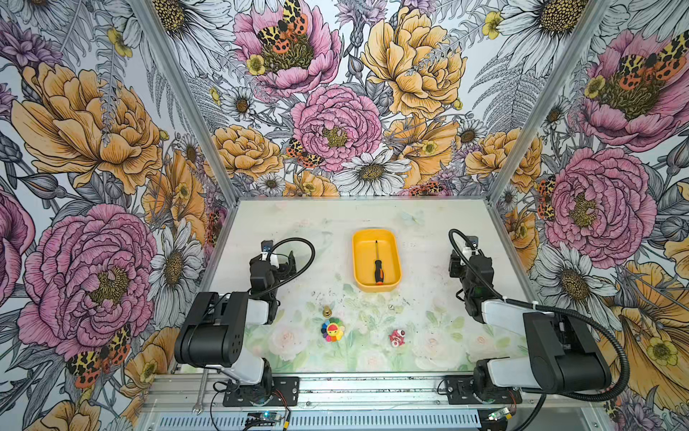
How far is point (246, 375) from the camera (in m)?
0.58
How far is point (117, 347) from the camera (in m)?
0.66
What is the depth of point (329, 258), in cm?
104.2
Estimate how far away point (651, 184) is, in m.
0.62
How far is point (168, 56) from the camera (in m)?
0.80
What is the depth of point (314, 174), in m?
1.18
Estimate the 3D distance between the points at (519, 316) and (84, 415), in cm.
93.0
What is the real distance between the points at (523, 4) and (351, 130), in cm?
60.4
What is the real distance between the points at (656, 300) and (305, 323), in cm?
88.5
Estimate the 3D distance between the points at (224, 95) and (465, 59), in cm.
78.8
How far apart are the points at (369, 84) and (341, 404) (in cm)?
96.8
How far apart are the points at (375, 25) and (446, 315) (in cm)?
90.9
